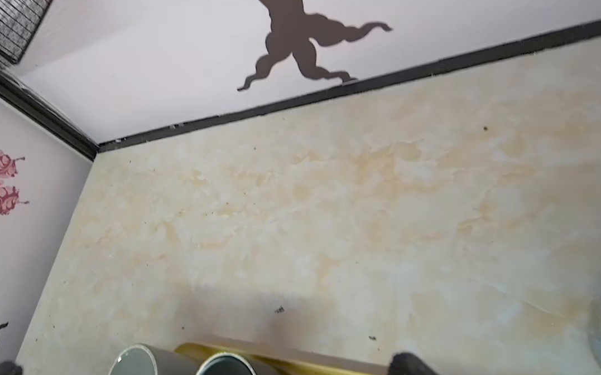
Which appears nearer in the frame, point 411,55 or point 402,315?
point 402,315

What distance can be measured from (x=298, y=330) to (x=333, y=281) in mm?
66

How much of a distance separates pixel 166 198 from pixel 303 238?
0.280 m

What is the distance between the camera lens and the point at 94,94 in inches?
27.21

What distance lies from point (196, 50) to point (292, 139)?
0.211m

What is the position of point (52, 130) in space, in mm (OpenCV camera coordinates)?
(-565, -122, 746)

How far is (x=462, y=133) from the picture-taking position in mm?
482

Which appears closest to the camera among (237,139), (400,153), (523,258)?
(523,258)

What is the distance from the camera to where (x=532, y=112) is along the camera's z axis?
0.463m

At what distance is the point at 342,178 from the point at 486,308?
0.198 m

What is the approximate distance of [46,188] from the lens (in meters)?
0.744

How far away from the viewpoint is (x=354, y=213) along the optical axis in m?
0.488

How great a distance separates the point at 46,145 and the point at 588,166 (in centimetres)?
90.0

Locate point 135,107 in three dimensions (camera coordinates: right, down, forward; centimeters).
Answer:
(-34.0, -15.6, 71.3)

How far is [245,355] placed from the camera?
44.8cm

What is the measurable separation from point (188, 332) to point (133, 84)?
1.430ft

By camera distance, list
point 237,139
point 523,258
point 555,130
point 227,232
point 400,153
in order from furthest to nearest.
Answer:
point 237,139
point 227,232
point 400,153
point 555,130
point 523,258

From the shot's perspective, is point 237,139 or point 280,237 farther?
point 237,139

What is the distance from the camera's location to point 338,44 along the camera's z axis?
562 mm

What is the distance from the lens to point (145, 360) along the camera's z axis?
14.58 inches

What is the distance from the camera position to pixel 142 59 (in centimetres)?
60.9

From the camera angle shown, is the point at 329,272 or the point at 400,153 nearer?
the point at 329,272

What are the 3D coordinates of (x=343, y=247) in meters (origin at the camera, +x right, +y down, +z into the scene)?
(0.044, 0.065, 0.474)
